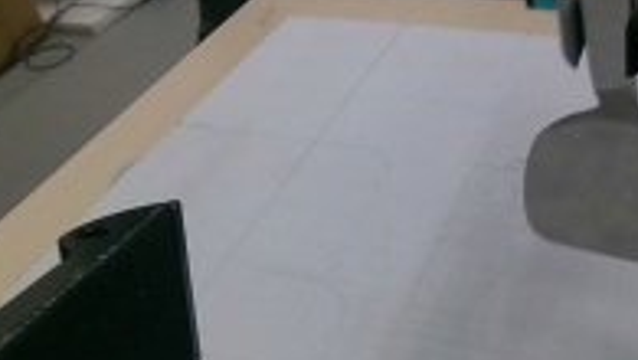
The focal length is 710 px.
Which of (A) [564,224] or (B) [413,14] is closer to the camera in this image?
(A) [564,224]

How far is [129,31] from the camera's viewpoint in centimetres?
229.3

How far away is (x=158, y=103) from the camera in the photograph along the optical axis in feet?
2.287

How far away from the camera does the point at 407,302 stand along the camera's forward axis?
426 mm

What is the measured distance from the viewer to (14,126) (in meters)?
1.975

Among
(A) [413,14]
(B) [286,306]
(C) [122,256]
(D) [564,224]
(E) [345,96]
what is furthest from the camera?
(A) [413,14]

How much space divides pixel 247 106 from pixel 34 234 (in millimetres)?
190

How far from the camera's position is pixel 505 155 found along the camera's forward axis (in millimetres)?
514

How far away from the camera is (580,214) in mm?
309

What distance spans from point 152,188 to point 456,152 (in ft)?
0.759

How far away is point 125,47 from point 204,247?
5.945 feet

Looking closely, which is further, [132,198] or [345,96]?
[345,96]

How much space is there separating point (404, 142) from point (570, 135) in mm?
267

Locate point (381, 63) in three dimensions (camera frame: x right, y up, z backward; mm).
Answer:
(59, 105, -648)

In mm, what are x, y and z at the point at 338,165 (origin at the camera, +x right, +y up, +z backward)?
(17, 11, -545)

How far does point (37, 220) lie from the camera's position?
0.572m

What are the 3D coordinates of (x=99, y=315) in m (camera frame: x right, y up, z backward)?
(-0.022, -0.014, -0.079)

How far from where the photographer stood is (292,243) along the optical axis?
1.600 feet

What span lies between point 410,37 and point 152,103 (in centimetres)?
24.7

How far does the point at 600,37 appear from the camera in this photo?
8.55 inches

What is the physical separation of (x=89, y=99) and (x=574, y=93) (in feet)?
5.418

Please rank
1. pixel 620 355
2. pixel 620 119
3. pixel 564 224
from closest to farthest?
pixel 620 119
pixel 564 224
pixel 620 355

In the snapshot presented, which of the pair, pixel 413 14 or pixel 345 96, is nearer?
pixel 345 96
